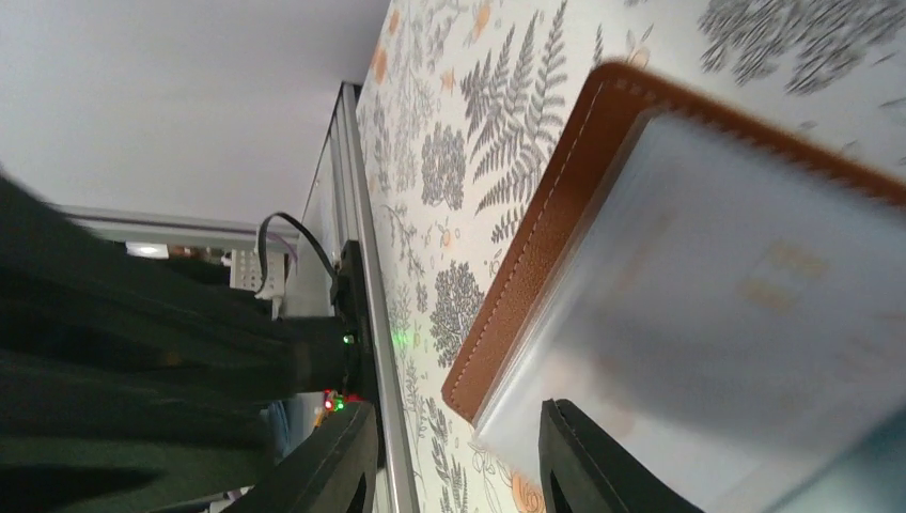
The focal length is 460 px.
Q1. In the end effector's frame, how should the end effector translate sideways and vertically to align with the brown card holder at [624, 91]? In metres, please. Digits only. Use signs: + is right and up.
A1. [+0.030, +0.063]

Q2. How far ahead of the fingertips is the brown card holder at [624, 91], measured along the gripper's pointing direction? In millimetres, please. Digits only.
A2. 21

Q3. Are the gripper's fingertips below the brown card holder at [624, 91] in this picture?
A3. yes

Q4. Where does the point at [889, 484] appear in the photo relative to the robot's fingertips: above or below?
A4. below

